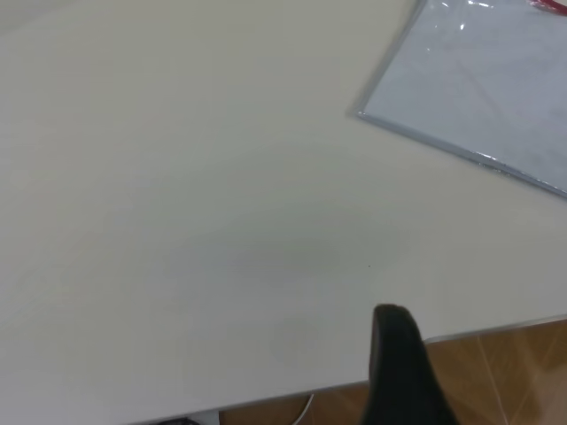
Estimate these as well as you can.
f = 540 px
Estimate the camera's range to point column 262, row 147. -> 21.4 inches
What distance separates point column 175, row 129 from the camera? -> 21.9 inches
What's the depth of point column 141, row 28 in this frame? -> 24.3 inches
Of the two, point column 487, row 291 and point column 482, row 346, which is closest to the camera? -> Point column 487, row 291
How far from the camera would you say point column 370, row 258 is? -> 19.3 inches
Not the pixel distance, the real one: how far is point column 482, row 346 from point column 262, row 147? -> 38.0 inches
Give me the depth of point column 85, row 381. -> 17.8 inches
